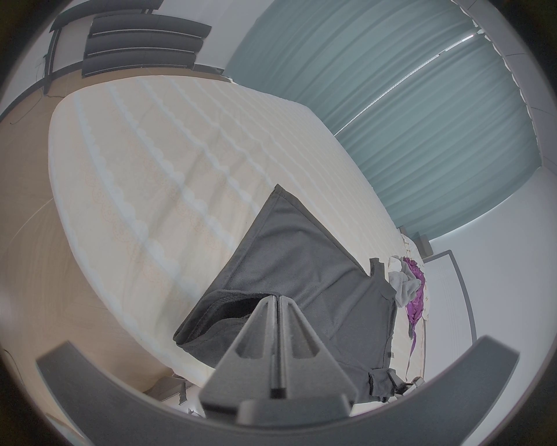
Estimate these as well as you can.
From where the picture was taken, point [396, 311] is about 41 cm away.
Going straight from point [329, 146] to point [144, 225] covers 92 cm.
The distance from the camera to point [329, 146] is 80 cm.
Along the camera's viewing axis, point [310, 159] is 50 cm out.
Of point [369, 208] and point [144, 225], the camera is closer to point [144, 225].
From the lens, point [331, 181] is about 54 cm away.
